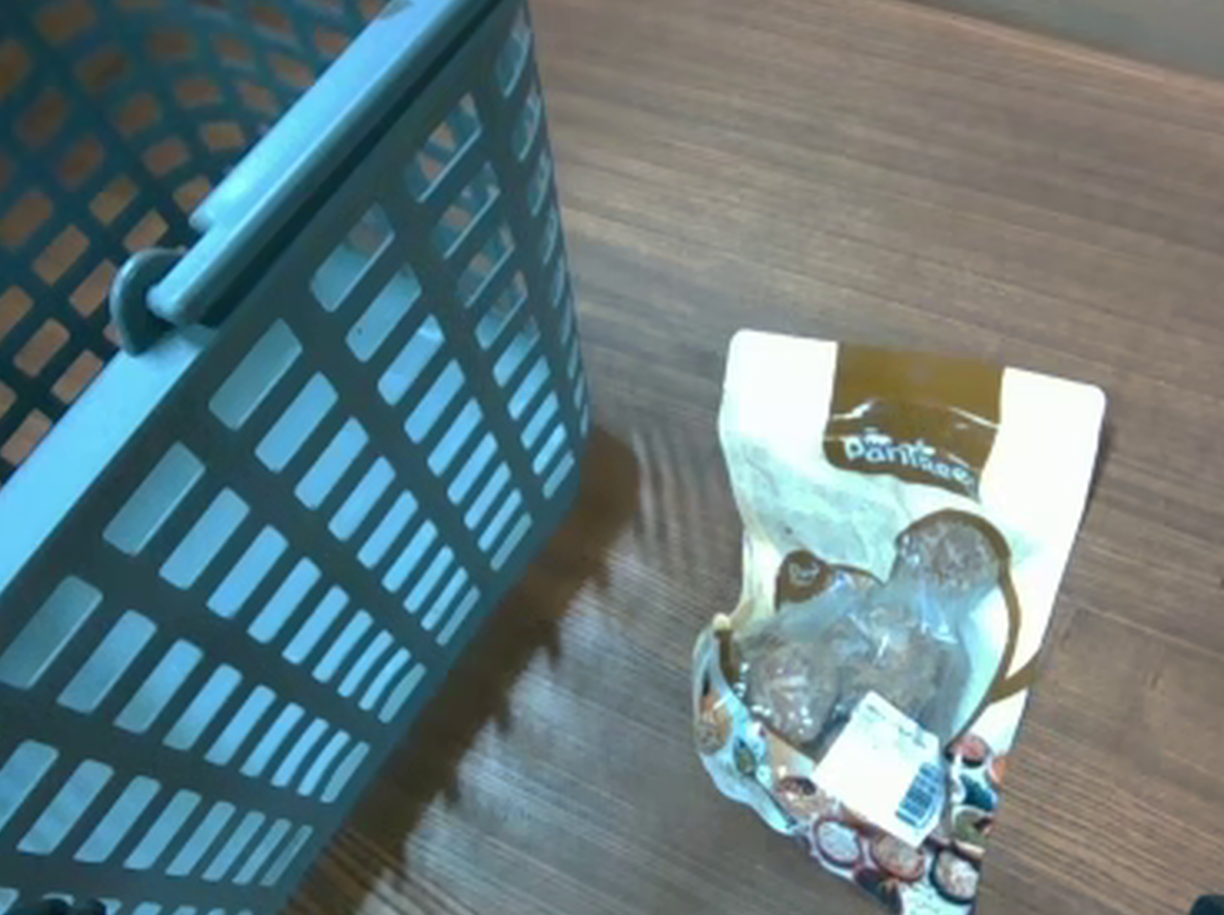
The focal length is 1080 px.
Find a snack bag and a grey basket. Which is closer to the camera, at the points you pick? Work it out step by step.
Snack bag: at (910, 459), depth: about 42.7 cm
Grey basket: at (114, 664), depth: about 25.0 cm
Compare the depths: 25.0 < 42.7
Closer: grey basket
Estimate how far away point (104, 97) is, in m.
0.444
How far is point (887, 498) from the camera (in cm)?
41.5
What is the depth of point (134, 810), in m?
0.288
